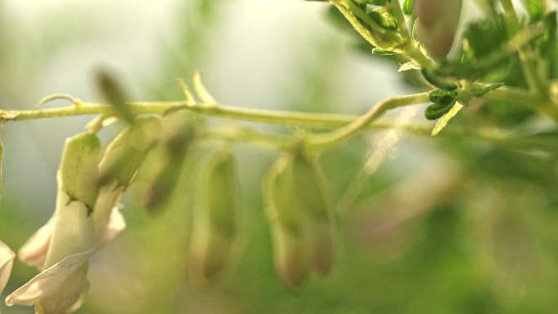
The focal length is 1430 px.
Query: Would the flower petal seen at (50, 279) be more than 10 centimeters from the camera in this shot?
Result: Yes
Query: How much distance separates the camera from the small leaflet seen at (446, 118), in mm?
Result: Somewhere near 133 millimeters.
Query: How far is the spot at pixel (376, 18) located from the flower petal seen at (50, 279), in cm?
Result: 4.1 centimeters or so.
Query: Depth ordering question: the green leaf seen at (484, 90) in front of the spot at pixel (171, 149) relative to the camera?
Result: Yes
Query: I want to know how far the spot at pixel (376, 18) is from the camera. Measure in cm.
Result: The depth is 13.0 centimeters.
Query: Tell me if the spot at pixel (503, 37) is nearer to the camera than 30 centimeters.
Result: Yes
